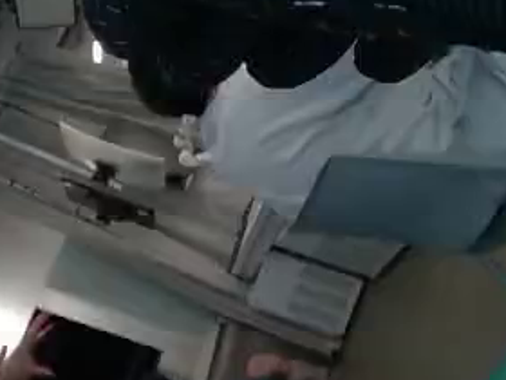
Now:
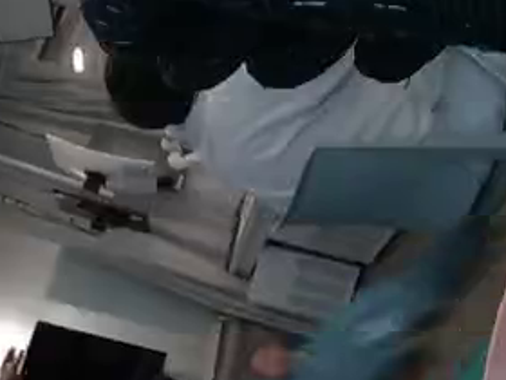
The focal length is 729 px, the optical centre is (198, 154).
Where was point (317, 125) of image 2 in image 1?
[332, 133]
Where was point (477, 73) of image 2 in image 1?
[503, 93]
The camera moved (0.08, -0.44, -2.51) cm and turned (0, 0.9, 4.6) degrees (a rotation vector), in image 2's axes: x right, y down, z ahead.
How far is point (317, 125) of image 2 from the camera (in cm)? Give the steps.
In image 1: (332, 133)
Lens distortion: small
With the camera's turn undone = (332, 133) rotated by (0, -0.9, -4.6) degrees = (318, 123)
Parallax in y = 123 - 125 = -2 px, too small to triangulate
Depth by eye: about 128.2 cm
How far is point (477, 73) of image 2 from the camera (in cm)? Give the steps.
In image 1: (503, 93)
Lens distortion: small
With the camera's turn undone = (503, 93) rotated by (0, -0.9, -4.6) degrees = (484, 70)
Parallax in x = 484 - 477 = 7 px, too small to triangulate
Depth by eye: about 130.6 cm
